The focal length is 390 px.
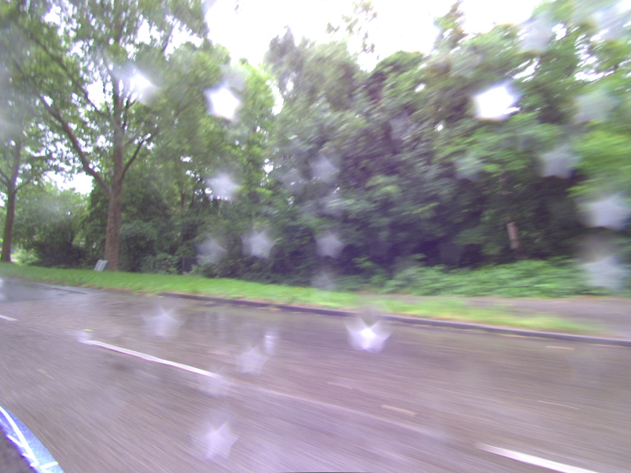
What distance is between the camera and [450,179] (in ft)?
44.3

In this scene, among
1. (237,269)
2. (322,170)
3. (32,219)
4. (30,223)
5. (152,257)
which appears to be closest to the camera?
(322,170)

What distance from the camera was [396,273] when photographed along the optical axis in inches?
546

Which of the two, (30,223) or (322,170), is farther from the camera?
(30,223)

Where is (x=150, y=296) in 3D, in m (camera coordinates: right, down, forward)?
(-4.71, 1.66, 11.42)

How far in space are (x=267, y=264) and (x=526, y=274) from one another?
39.9 feet

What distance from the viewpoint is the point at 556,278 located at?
33.4ft

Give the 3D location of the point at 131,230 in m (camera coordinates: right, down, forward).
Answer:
(-12.94, -0.41, 28.23)

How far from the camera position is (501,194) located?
43.6ft

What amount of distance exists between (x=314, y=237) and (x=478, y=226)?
615cm

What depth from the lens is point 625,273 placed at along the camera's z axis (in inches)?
378

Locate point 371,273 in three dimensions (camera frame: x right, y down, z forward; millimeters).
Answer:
(2143, 1366, 14812)

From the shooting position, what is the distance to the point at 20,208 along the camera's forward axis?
34.8m

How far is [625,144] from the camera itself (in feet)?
27.1

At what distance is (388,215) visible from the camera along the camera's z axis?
1310cm

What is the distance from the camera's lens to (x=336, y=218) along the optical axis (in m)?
15.9

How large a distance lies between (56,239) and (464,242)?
38.4 meters

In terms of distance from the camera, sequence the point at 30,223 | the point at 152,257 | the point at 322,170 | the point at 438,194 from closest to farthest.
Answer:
the point at 438,194 → the point at 322,170 → the point at 152,257 → the point at 30,223

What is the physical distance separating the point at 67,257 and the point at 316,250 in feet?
99.4

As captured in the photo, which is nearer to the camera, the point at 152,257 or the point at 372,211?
the point at 372,211

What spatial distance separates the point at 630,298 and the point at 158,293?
11.7m

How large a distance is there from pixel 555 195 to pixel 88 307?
1470 centimetres
